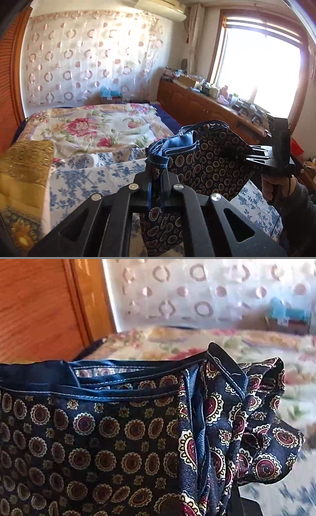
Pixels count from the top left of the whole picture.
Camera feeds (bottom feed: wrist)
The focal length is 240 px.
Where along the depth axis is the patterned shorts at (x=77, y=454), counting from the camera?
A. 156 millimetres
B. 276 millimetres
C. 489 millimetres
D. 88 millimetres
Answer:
A.
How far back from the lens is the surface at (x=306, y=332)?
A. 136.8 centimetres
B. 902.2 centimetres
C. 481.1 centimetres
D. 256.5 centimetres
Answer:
A.
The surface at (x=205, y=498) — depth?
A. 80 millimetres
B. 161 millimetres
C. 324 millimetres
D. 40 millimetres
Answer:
A.
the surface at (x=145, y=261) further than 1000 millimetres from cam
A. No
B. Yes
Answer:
B.
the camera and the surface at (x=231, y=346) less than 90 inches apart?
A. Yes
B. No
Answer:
A.
